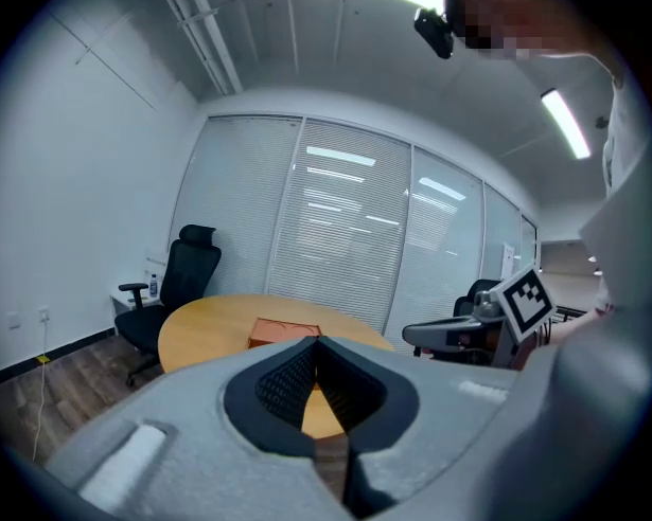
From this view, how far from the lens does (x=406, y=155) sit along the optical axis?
4.436 ft

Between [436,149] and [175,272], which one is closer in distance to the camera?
[175,272]

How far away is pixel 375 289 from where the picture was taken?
1.363 meters

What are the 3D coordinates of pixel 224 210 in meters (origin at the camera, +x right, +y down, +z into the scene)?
(-0.910, -0.453, 1.248)

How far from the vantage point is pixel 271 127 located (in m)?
1.251

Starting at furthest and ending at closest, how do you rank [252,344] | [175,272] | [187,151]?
[187,151] → [175,272] → [252,344]

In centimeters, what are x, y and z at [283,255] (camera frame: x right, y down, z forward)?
(-35.1, -3.9, 129.6)

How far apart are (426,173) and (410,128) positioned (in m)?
0.563

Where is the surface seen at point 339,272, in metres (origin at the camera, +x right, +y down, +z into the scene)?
(0.116, 0.103, 1.335)

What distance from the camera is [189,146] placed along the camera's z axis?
115.1cm

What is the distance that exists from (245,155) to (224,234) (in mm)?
782

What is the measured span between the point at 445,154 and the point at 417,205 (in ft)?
2.834

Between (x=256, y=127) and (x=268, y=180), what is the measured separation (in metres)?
0.655

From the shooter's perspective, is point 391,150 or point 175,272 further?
point 391,150

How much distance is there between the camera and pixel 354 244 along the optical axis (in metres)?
1.338

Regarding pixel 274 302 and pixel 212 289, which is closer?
pixel 274 302

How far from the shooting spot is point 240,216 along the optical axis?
126.4 cm

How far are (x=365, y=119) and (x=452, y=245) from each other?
158.0 centimetres

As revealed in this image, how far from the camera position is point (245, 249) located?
1.277 meters

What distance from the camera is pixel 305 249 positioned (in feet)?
4.294

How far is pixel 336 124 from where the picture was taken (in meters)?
1.285

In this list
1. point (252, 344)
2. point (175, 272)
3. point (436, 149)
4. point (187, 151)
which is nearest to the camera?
point (252, 344)

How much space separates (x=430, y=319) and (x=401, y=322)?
1.154 feet
